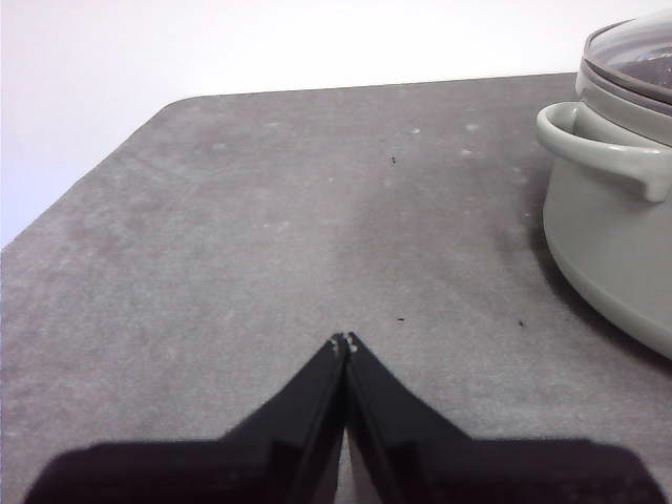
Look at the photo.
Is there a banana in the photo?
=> No, there is not.
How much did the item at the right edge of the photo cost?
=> The photo does not show its price, so I cannot tell.
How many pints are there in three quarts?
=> Six pints
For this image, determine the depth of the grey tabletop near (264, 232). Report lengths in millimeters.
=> 411 millimeters
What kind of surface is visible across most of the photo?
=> A grey, mottled tabletop
